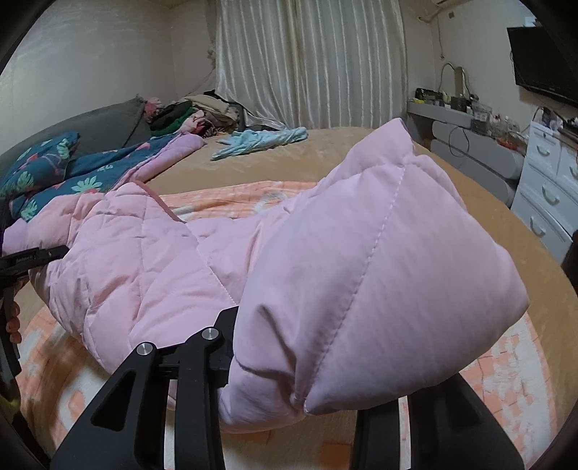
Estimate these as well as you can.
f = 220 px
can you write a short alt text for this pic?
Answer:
A robot gripper's view of a bedroom, with a bunched-up pink quilted cover held in front of a bed.
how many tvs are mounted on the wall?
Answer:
just one
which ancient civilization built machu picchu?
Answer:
the inca
how far away is the light blue garment near 260,138 from the camera in this shot
Answer:
39.3 in
How far is pixel 215,345 to the light blue garment near 260,138?
Answer:
42.0 in
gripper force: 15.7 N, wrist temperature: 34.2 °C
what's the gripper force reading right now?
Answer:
the gripper force is reading 15.7 N.
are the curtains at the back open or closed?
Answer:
the curtains look closed, with light coming through them.
